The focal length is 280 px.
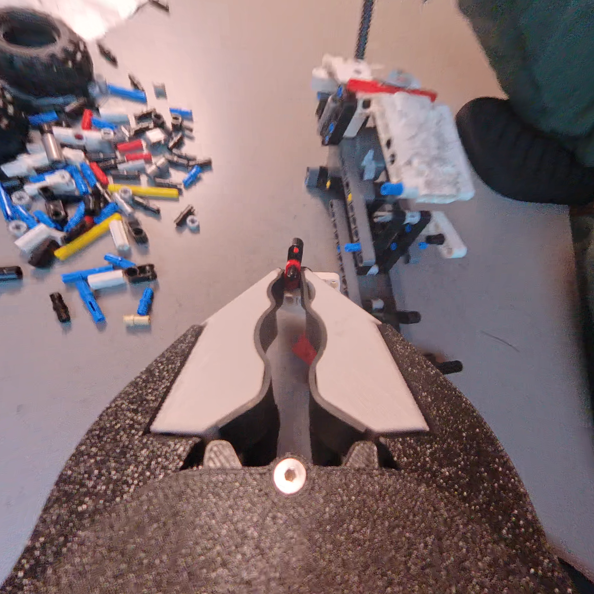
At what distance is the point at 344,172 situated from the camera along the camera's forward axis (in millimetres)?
175

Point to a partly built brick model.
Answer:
(378, 173)

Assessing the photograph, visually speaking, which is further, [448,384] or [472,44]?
[472,44]

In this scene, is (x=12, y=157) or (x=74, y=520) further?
(x=12, y=157)

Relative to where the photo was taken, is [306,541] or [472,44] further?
[472,44]

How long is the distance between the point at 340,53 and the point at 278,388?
34.1 cm

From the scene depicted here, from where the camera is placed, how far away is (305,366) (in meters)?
0.17

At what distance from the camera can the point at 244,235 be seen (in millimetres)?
190

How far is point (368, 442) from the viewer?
0.200 ft

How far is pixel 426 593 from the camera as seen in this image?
0.126ft

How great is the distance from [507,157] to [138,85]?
0.33 metres

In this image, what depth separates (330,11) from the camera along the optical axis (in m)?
0.32

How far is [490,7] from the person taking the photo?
22.2cm

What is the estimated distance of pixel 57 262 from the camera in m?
0.15

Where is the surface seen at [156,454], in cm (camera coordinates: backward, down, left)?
(-5.8, 3.4, 3.0)

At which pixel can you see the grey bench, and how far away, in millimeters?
[218, 80], 234 millimeters

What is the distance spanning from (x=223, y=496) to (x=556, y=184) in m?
0.39

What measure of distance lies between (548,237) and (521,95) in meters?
0.14

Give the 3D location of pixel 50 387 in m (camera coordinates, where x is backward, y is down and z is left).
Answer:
(-0.133, 0.044, 0.119)
